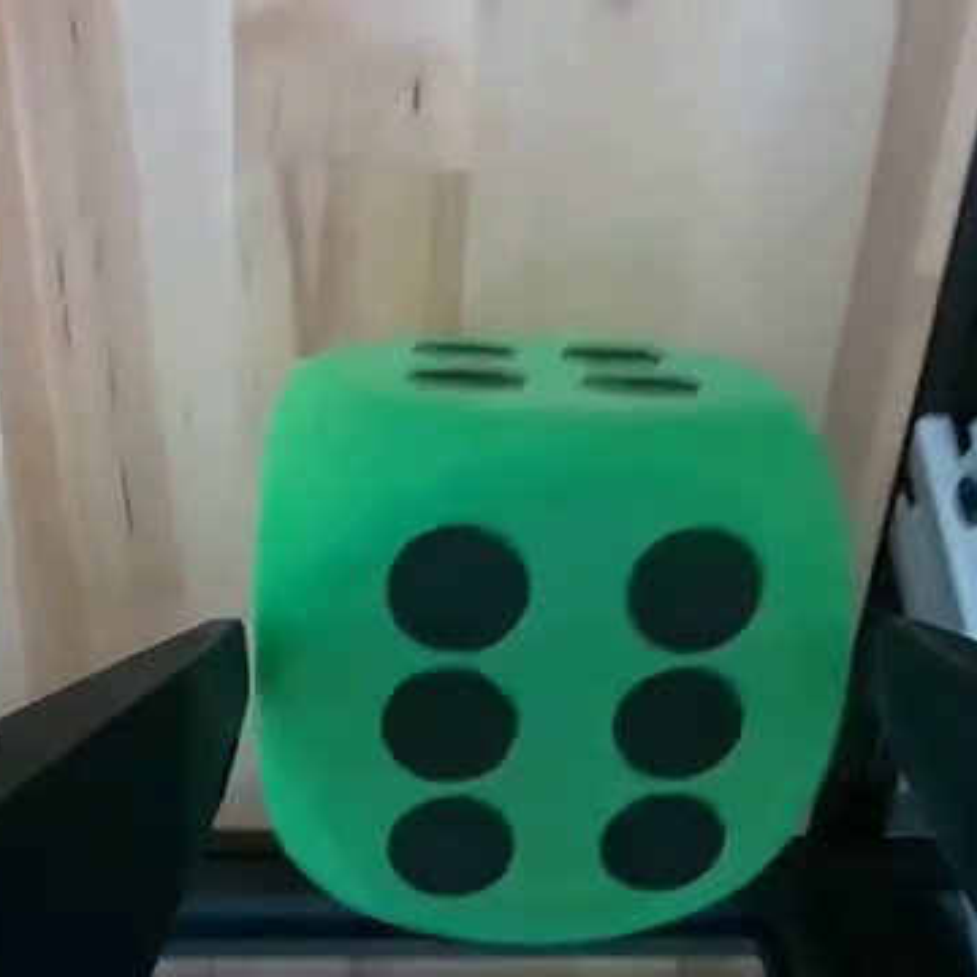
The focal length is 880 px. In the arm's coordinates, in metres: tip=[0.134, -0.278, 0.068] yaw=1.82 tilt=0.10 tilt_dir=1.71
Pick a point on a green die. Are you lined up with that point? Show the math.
Green die: pixel (549, 690)
Where the gripper would land: (569, 650)
Error right in the picture ≈ -0.002 m
Error up in the picture ≈ -0.005 m
Picture right, in the arm's axes = (cos(yaw), sin(yaw)) = (cos(1.82), sin(1.82)) = (-0.247, 0.969)
Picture up, in the arm's axes = (-sin(yaw), cos(yaw)) = (-0.969, -0.247)
Move = error right × picture right + error up × picture up = -0.002 × (-0.247, 0.969) + (-0.005) × (-0.969, -0.247) = (0.005, -0.001) m
Goal = tip + move = (0.134, -0.278) + (0.005, -0.001) = (0.139, -0.279) m
Distance to move = √(0.005² + (-0.001)²) = 0.005 m
Lined up (within 0.02 m)? 0.005 < 0.02, so yes
